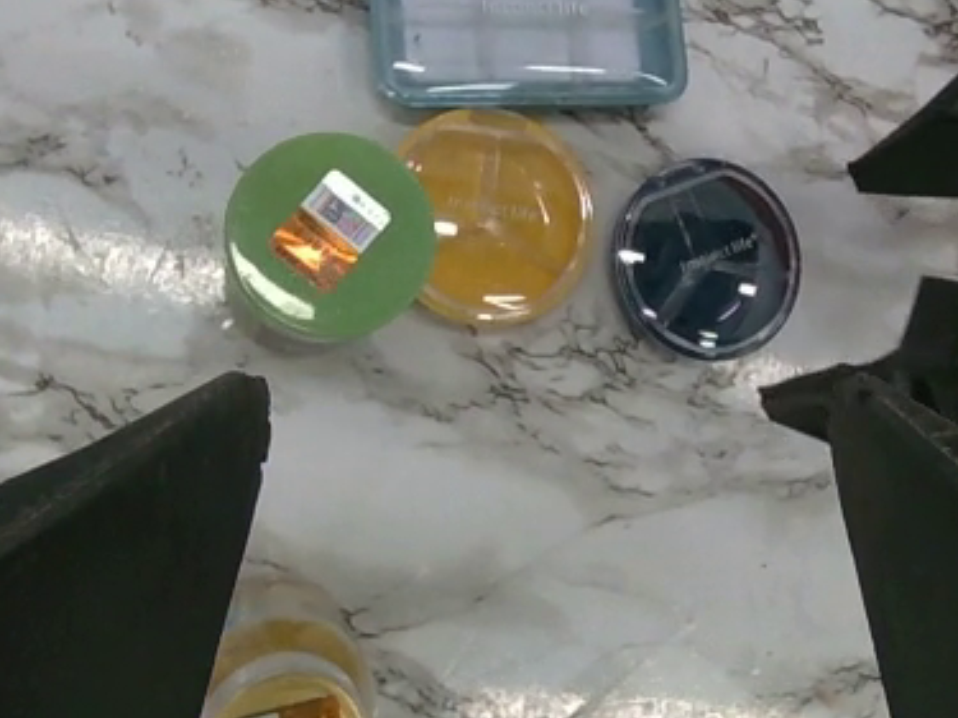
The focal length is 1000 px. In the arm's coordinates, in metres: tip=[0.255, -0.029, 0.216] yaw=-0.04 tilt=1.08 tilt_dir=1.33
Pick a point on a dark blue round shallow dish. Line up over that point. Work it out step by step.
Dark blue round shallow dish: pixel (703, 246)
Spot straight below the gripper: (361, 416)
Offset right in the picture: about 0.118 m
Offset up in the picture: about 0.061 m
Picture right, in the arm's axes = (cos(yaw), sin(yaw)) = (cos(-0.04), sin(-0.04)) = (0.999, -0.040)
Picture up, in the arm's axes = (-sin(yaw), cos(yaw)) = (0.040, 0.999)
Move = offset right * picture right + offset up * picture up = 0.118 * (0.999, -0.040) + 0.061 * (0.040, 0.999) = (0.120, 0.056) m
New position = tip + move = (0.255, -0.029) + (0.120, 0.056) = (0.375, 0.027) m
Length of the move = sqrt(0.120^2 + 0.056^2) = 0.132 m
Lined up to begin with (within 0.02 m)? 0.132 >= 0.02, so no
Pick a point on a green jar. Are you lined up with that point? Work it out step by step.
Green jar: pixel (330, 226)
Spot straight below the gripper: (361, 416)
Offset right in the picture: about -0.024 m
Offset up in the picture: about 0.042 m
Picture right, in the arm's axes = (cos(yaw), sin(yaw)) = (cos(-0.04), sin(-0.04)) = (0.999, -0.040)
Picture up, in the arm's axes = (-sin(yaw), cos(yaw)) = (0.040, 0.999)
Move = offset right * picture right + offset up * picture up = -0.024 * (0.999, -0.040) + 0.042 * (0.040, 0.999) = (-0.022, 0.043) m
New position = tip + move = (0.255, -0.029) + (-0.022, 0.043) = (0.233, 0.014) m
Length of the move = sqrt((-0.022)^2 + 0.043^2) = 0.048 m
Lined up (within 0.02 m)? 0.048 >= 0.02, so no
